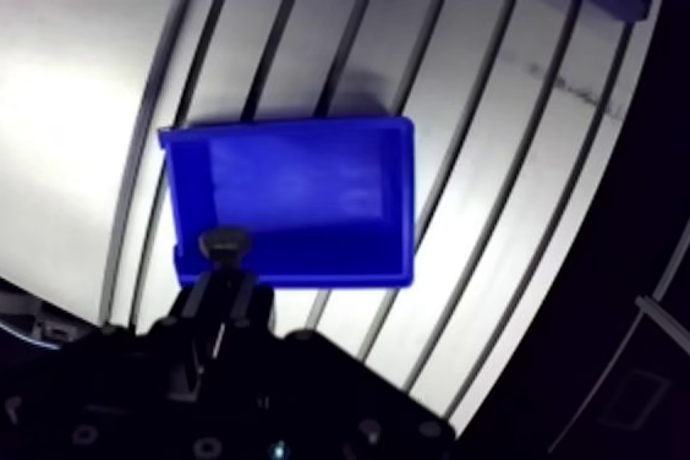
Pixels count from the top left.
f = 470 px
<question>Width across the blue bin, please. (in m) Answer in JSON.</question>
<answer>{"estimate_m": 0.101}</answer>
